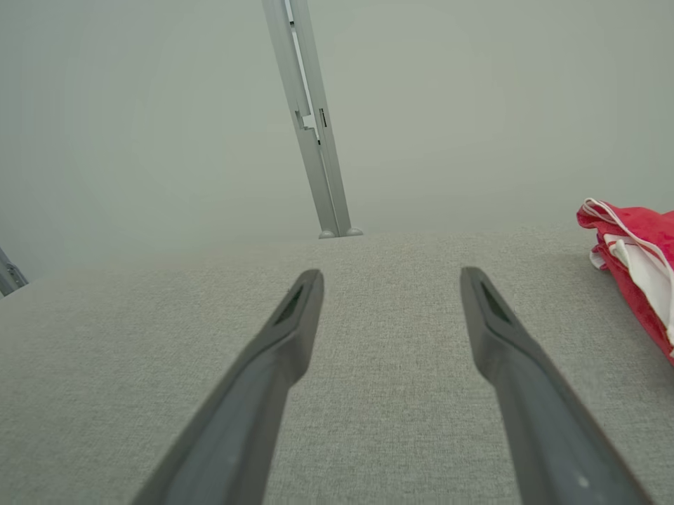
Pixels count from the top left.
3D dist the surface at column 128, row 240 to the surface at column 648, row 29 = 1202 mm
3D dist the surface at column 531, row 198 to the surface at column 415, row 326 = 542 mm
depth at the surface at column 128, row 240 = 968 mm
the surface at column 648, row 29 observed depth = 495 mm
est. distance the surface at column 260, row 468 to the surface at column 93, row 146 = 987 mm
which farther the surface at column 300, row 221 or the surface at column 260, row 468 = the surface at column 300, row 221
